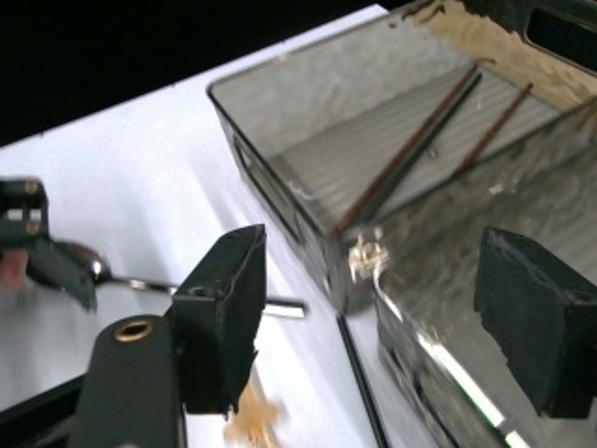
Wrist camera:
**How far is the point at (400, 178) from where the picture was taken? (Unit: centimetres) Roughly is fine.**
It's 28 centimetres away.

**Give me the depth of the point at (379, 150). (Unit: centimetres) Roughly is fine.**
Approximately 31 centimetres.

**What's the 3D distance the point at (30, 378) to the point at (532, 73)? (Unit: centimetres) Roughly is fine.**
I get 42 centimetres.

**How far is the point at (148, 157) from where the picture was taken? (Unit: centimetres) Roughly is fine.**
Around 35 centimetres.

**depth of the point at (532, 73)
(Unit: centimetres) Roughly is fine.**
33 centimetres, roughly.

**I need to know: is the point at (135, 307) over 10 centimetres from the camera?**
yes

